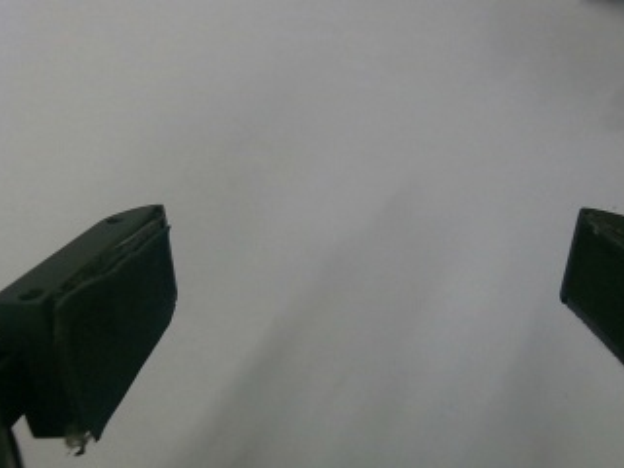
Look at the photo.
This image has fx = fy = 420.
What depth would a depth sensor at the camera report for the spot at pixel (507, 45)?
(a) 45 cm
(b) 22 cm
(c) 10 cm
Answer:
b
Along the viewing direction, how far away is the spot at pixel (38, 406)?
(a) 12 cm
(b) 6 cm
(c) 22 cm
(d) 4 cm
Answer:
b
Please report the distance between the lens and the spot at pixel (6, 162).
(a) 7 cm
(b) 19 cm
(c) 11 cm
Answer:
b
Could you work out the distance between the spot at pixel (131, 435) and the spot at pixel (199, 383)?
(a) 1 cm
(b) 3 cm
Answer:
b
Less than 15 cm between the lens and the spot at pixel (155, 80)?
(a) No
(b) Yes
Answer:
a
Tell me if the spot at pixel (131, 435) is nearer to the camera than 10 cm.
(a) No
(b) Yes
Answer:
a
